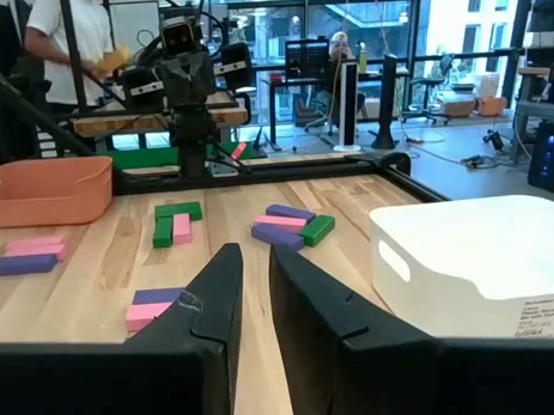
Question: So in this frame, is the white bin at pixel (x=457, y=290) off to the right or the left of the gripper?
Answer: right

Question: For a robot that picked up the white bin at pixel (x=457, y=290), which way would it carry it to reach the pink block at pixel (x=183, y=237), left or right in the frame?
Answer: left

Question: In image coordinates, is the pink bar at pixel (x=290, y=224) located right or left of the white bin at pixel (x=457, y=290)?
Answer: left

Question: is the pink bar down or up from the white bin at pixel (x=457, y=290) in the photo? one word answer
Answer: up

Question: Seen from the camera, does the pink bar have to move closer or farther to get over to the white bin at pixel (x=457, y=290)?
Answer: closer

Question: With the white bin at pixel (x=457, y=290) as the destination, does the pink block at pixel (x=183, y=237) travel closer to the camera or farther from the camera?
Answer: closer

